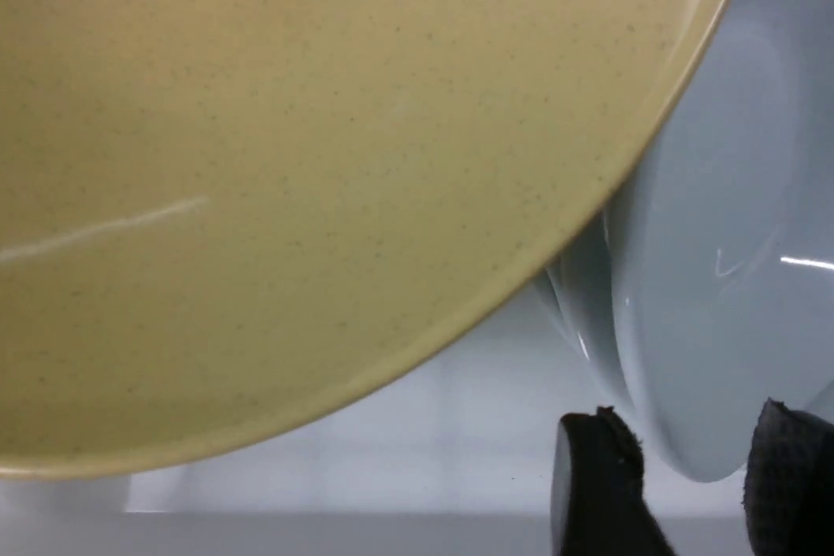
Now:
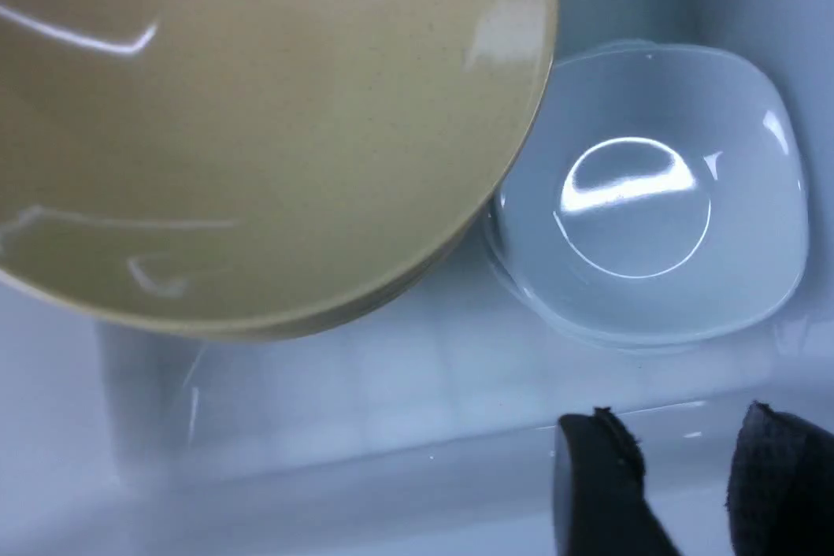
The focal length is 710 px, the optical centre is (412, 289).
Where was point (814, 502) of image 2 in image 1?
on the gripper
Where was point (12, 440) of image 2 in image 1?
out of view
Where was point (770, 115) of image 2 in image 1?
out of view
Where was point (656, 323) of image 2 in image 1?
hidden
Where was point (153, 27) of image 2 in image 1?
out of view
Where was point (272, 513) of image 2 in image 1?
out of view
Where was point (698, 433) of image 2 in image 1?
out of view
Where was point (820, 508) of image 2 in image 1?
on the gripper
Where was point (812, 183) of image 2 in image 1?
out of view
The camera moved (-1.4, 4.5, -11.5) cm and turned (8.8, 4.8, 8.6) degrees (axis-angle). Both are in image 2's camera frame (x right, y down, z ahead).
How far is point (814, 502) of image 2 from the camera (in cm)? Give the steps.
Match in image 1: it moves with the camera, so can't triangulate
Depth by eye ≈ 9.8 cm
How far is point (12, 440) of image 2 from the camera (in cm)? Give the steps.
Match in image 1: out of view, so can't triangulate
Depth by eye ≈ 29.0 cm
